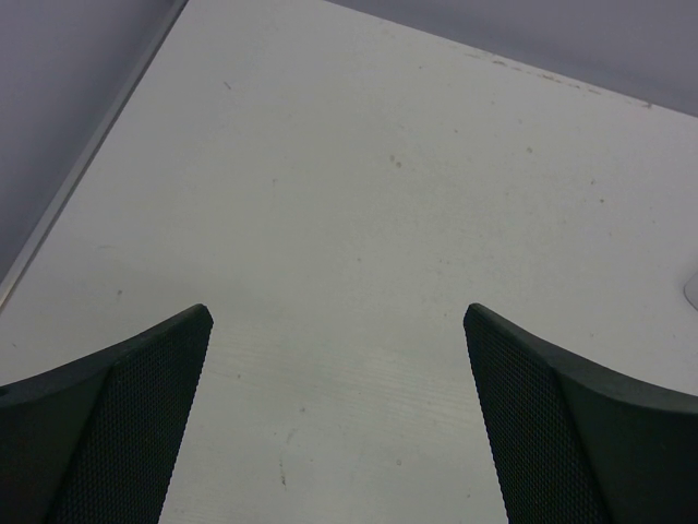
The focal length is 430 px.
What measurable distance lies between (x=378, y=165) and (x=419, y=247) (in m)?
0.107

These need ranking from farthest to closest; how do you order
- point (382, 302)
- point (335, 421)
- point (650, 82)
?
point (650, 82)
point (382, 302)
point (335, 421)

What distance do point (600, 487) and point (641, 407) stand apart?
0.017 meters

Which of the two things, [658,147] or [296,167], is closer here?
[296,167]

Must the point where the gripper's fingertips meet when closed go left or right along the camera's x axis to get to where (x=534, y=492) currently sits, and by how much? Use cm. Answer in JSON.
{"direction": "right", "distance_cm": 4.8}

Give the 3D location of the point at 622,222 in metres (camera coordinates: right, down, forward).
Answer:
(0.323, -0.053, 0.512)

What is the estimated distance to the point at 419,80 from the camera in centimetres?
54.7

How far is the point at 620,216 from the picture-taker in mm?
514

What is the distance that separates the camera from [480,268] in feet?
1.473

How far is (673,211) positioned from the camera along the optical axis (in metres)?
0.534

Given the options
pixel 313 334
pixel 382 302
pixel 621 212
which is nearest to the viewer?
pixel 313 334

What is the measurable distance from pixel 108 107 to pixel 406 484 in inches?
19.19

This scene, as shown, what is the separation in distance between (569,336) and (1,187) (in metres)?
0.562

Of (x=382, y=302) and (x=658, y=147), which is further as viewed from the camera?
(x=658, y=147)

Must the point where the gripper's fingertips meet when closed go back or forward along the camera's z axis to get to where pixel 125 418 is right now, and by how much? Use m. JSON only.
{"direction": "back", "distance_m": 0.050}

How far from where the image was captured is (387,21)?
586mm

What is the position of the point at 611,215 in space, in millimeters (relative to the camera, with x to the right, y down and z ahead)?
(311, -61, 513)

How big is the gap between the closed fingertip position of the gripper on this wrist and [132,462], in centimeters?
7.0

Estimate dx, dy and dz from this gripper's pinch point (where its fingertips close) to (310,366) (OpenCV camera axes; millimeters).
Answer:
(-32, 65, 228)

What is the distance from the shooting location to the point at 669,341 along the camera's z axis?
45.4 cm

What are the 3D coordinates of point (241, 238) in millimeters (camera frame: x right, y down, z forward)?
(-111, -26, 413)

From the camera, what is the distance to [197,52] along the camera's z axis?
1.642 ft

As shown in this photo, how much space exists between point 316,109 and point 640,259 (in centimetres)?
41.8

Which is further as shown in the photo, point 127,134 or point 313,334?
point 127,134

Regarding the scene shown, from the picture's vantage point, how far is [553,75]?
0.601m

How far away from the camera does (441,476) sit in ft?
1.174

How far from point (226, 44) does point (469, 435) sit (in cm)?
51.3
